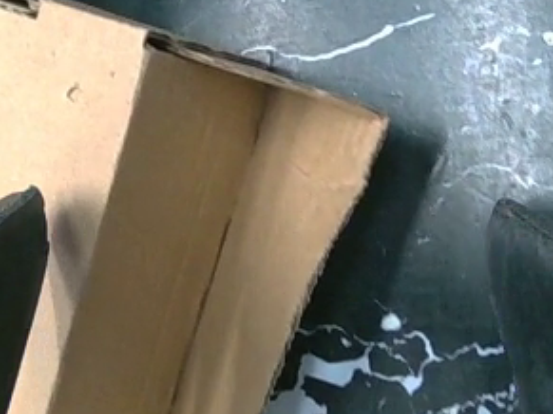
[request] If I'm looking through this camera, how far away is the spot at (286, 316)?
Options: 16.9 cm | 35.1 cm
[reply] 16.9 cm
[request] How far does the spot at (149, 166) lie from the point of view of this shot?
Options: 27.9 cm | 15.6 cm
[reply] 15.6 cm
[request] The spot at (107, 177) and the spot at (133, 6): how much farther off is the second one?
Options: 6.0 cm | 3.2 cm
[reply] 6.0 cm
